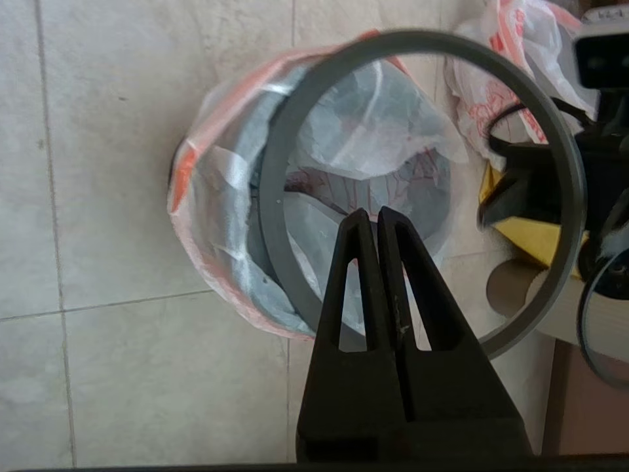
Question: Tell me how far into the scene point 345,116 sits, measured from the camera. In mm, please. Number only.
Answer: 361

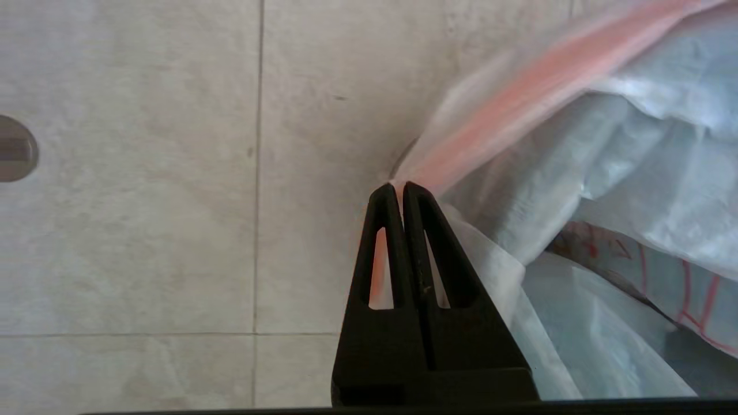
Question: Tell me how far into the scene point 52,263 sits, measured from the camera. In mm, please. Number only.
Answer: 361

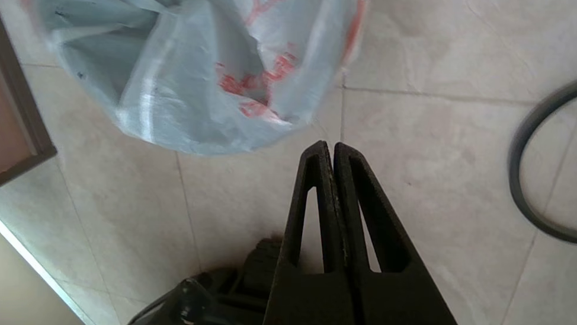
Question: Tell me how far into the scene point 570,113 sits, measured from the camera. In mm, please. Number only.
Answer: 463

